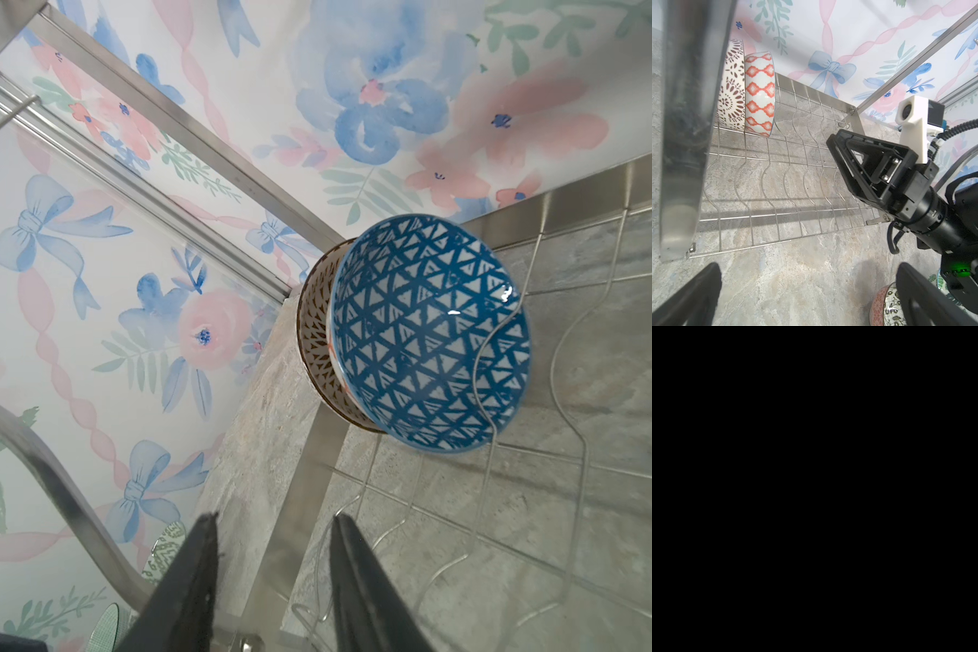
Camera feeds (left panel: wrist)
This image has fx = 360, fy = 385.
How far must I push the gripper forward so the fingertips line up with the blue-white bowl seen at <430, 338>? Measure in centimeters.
14 centimeters
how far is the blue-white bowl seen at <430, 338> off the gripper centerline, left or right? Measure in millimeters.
right 103 millimeters
